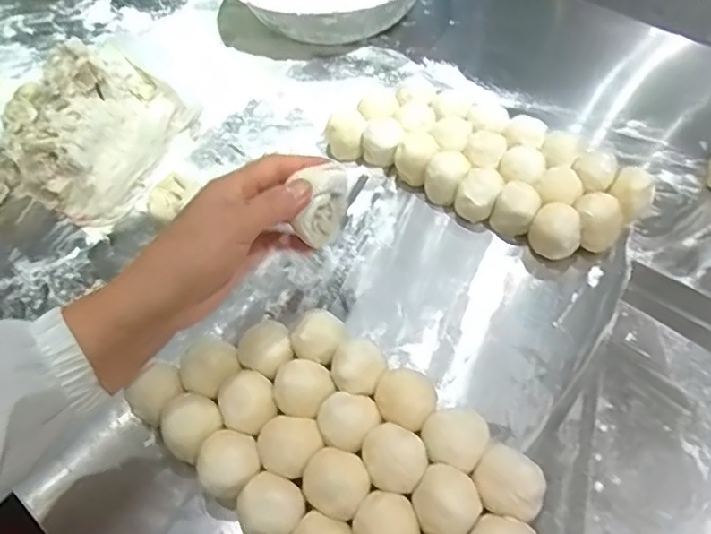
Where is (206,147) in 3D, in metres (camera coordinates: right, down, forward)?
(-0.160, -0.129, 0.622)

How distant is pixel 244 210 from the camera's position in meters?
0.36

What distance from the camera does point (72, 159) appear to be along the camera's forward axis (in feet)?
1.83

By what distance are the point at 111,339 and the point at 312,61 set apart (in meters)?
0.47

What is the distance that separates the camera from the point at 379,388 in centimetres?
41.9

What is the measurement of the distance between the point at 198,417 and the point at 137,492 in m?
0.08

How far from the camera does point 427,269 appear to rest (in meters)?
0.52

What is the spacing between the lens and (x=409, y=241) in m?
0.53

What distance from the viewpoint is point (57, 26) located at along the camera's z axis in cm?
79.5

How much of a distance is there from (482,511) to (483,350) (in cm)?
13.1

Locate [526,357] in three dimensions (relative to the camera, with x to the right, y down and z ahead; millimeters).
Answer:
(137, 72, 462)

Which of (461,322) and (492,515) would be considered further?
(461,322)

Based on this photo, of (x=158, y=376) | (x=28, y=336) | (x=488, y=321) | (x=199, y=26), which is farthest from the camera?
(x=199, y=26)

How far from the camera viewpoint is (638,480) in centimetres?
40.8

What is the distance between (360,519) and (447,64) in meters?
0.52

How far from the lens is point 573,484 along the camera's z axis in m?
0.41

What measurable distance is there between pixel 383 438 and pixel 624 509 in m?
0.17

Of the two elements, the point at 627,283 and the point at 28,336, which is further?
the point at 627,283

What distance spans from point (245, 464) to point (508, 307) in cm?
24.4

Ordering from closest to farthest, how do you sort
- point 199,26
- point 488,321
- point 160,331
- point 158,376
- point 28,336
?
point 28,336 → point 160,331 → point 158,376 → point 488,321 → point 199,26

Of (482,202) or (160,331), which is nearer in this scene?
(160,331)

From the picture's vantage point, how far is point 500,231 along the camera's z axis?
0.52 metres

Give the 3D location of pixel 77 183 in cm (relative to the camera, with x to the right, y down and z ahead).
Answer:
(-27.5, -8.3, 57.2)
